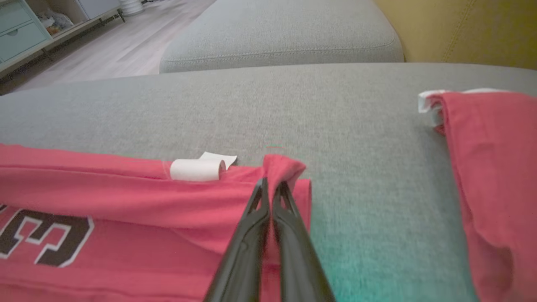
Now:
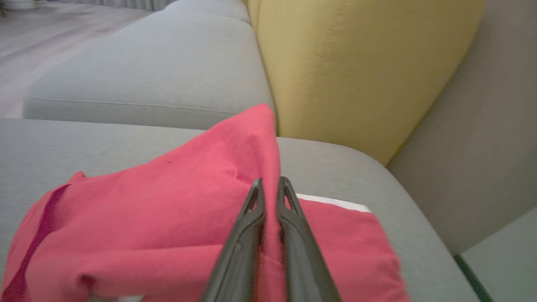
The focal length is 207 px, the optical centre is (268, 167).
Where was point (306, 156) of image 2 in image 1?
[483, 75]
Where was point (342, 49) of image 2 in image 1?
out of view
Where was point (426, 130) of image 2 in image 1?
out of view
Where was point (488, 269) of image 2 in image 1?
out of view
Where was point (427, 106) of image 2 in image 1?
out of view
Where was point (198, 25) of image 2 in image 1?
out of view
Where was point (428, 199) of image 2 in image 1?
out of view
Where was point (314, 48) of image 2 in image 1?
out of view
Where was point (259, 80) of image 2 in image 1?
[377, 12]
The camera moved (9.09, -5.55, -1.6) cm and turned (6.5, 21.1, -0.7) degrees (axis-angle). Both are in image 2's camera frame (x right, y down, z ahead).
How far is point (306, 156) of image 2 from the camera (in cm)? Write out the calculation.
Same point in image 1: (483, 75)
Lens distortion: too large to triangulate
Depth by eye ≈ 32.7 cm
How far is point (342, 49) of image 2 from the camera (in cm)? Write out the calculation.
Same point in image 1: out of view, so can't triangulate
Depth by eye ≈ 34.4 cm
